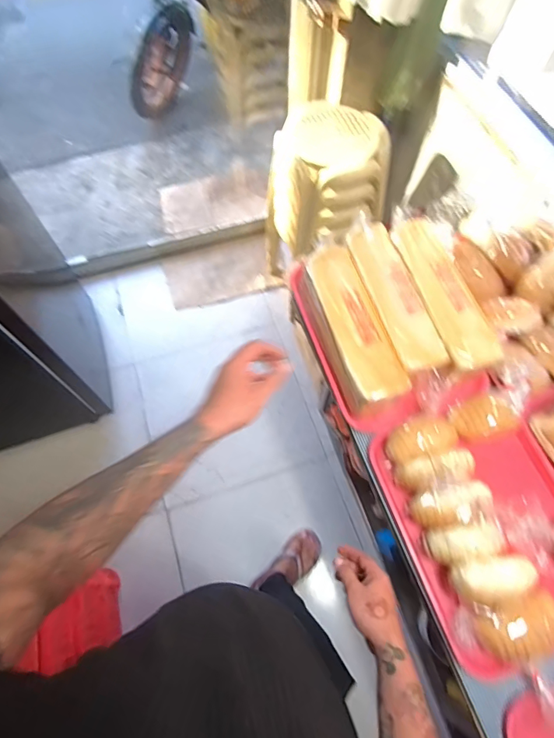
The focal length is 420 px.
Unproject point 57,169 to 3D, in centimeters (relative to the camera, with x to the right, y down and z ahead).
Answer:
(-121.0, -110.1, 234.6)

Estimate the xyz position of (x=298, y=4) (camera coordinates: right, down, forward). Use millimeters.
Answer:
(62, -1066, 1252)

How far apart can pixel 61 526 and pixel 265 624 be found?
227mm

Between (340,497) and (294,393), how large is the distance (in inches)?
16.29

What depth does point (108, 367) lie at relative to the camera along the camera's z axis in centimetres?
165.0

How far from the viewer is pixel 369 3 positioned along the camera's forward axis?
1089mm

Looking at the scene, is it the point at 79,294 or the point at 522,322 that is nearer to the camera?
the point at 522,322

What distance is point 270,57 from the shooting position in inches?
68.18

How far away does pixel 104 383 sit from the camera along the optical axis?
161.5cm

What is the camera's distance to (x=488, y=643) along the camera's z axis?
64.8 centimetres

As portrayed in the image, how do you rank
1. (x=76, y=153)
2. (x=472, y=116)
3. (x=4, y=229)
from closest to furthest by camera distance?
(x=472, y=116) → (x=4, y=229) → (x=76, y=153)

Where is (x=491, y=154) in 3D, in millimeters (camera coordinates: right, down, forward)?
(600, -599, 1192)

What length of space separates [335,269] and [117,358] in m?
1.135

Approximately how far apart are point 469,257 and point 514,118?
0.487 metres

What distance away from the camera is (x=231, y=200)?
217.0 centimetres

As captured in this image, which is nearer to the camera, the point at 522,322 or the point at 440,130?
the point at 522,322

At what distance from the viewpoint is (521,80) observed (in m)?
1.006

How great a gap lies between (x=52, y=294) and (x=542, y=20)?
1778mm

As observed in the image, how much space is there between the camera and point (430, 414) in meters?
0.748

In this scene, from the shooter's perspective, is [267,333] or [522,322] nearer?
[522,322]

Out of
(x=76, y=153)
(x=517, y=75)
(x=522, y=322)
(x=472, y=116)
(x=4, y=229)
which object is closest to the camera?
(x=522, y=322)

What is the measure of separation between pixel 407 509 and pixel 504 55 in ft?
3.527

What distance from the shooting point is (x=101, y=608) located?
1151 mm
